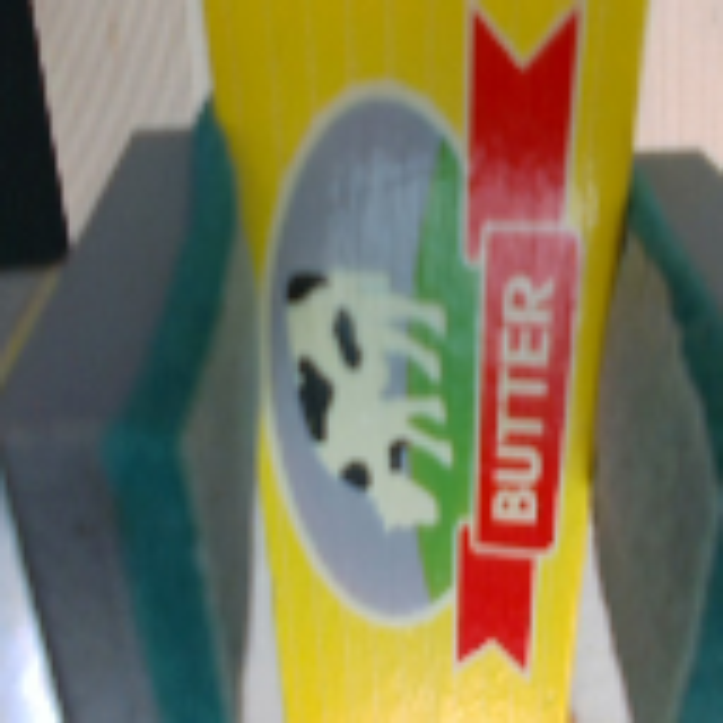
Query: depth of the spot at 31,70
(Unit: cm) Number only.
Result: 19.6
